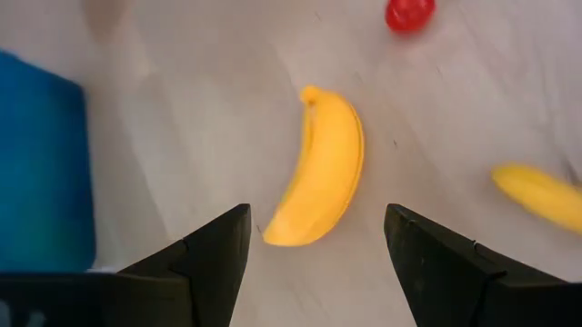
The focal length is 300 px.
**Which side of the red cherry at (409, 13) do I nudge, left or right, so it ends up farther from the middle of the image?**
Left

**If the image were mirrored left to right before planning, on which side, left or right, would the red cherry at (409, 13) appear?**
Left

